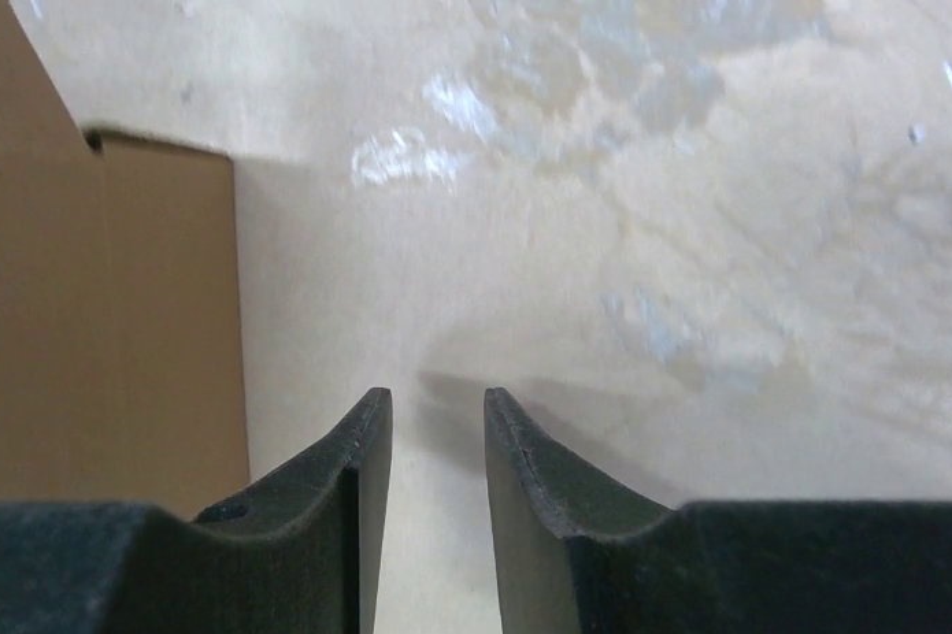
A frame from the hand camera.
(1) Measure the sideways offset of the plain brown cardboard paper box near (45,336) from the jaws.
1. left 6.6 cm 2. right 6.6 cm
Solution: 1
